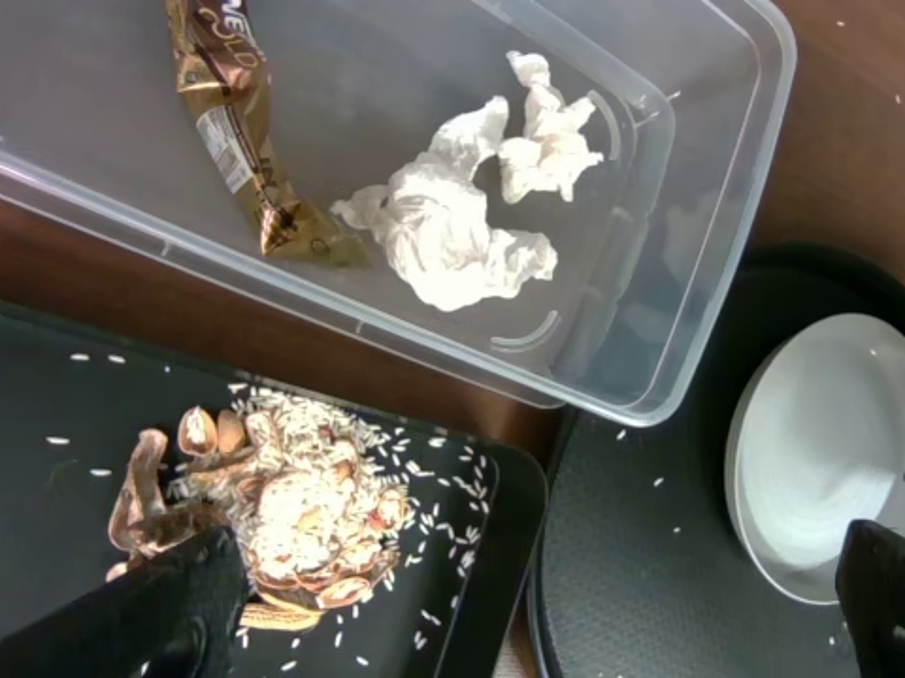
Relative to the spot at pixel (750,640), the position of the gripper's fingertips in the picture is higher.
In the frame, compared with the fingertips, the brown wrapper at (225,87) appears higher.
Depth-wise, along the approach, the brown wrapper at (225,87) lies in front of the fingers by 7 inches.
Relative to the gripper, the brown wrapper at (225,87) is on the left.
